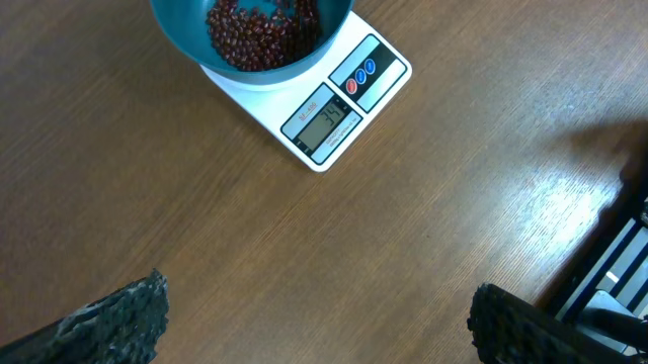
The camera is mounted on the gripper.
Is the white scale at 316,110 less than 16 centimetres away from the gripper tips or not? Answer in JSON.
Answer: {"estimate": false}
